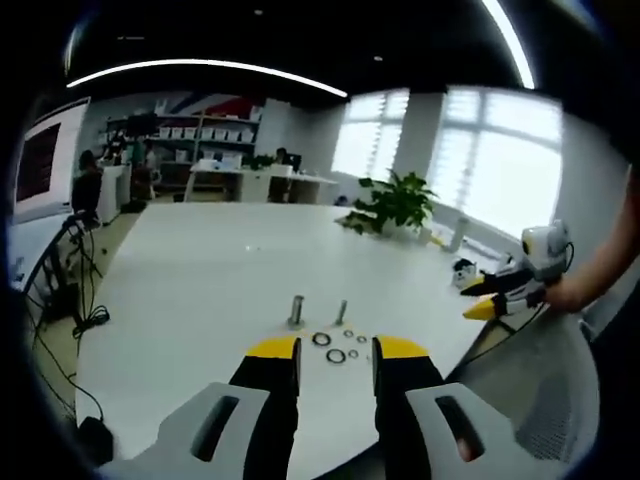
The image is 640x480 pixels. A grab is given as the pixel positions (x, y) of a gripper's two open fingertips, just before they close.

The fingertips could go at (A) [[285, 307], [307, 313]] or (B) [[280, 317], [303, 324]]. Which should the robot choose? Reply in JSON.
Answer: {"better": "A", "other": "misses"}

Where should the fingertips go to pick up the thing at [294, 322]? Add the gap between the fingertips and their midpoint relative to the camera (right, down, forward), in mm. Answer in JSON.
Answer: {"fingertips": [[283, 305], [310, 315]], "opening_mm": 54, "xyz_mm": [-67, 120, 369]}

